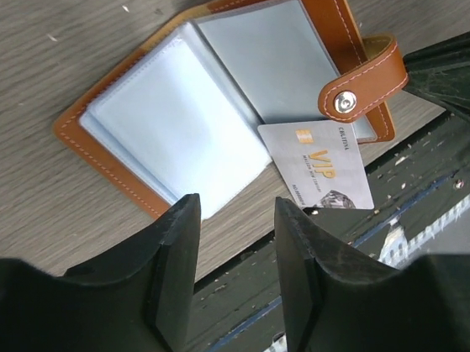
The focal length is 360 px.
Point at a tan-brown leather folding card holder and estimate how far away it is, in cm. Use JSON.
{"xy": [261, 59], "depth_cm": 16.8}
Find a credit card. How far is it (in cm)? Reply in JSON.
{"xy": [312, 147], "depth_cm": 19.8}
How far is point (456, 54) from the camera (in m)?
0.179
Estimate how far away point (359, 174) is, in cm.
20.0
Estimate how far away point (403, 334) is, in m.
0.038
